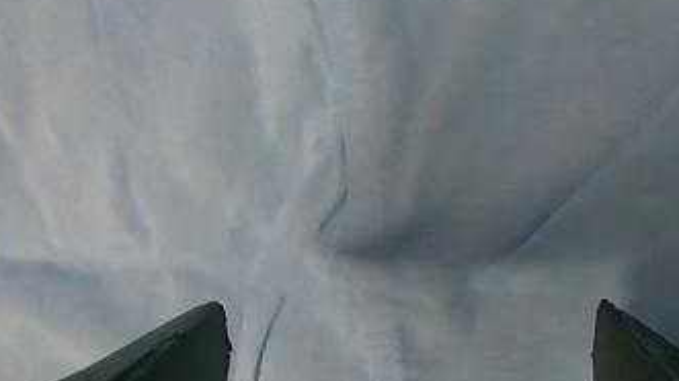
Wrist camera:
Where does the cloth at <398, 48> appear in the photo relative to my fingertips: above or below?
above
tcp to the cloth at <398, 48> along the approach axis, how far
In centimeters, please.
4.0 cm
